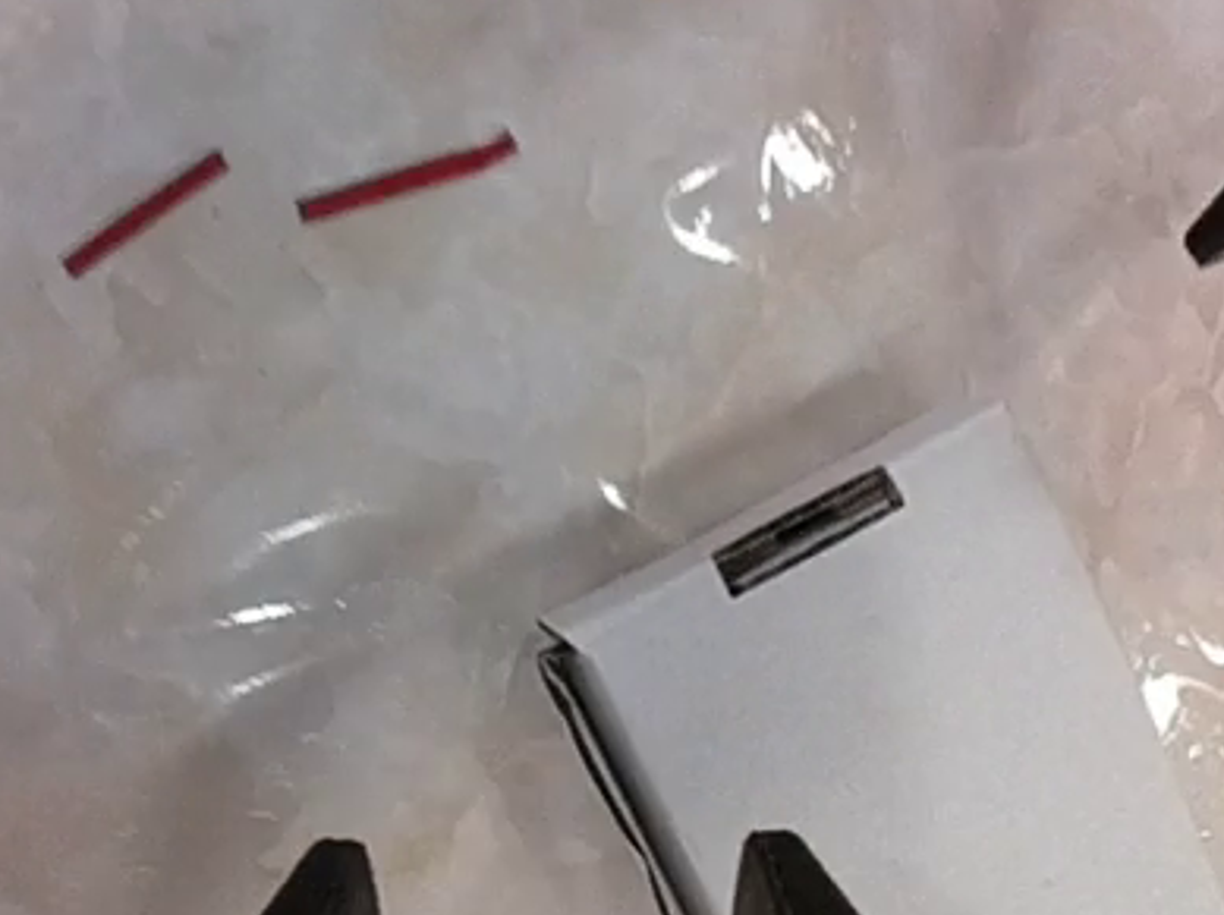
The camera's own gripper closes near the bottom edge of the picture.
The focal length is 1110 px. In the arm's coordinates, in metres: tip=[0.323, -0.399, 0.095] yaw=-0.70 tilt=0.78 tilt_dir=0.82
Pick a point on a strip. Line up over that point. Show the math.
Strip: at (152, 205)
Where the gripper would land: (526, 799)
Offset right in the picture ≈ -0.068 m
Offset up in the picture ≈ 0.102 m
Picture right, in the arm's axes = (cos(yaw), sin(yaw)) = (cos(-0.70), sin(-0.70)) = (0.765, -0.644)
Picture up, in the arm's axes = (-sin(yaw), cos(yaw)) = (0.644, 0.765)
Move = offset right * picture right + offset up * picture up = -0.068 * (0.765, -0.644) + 0.102 * (0.644, 0.765) = (0.014, 0.122) m
Target = tip + move = (0.323, -0.399) + (0.014, 0.122) = (0.337, -0.277) m
Length of the move = sqrt(0.014^2 + 0.122^2) = 0.123 m
Lined up before moving (within 0.02 m)? 0.123 >= 0.02, so no
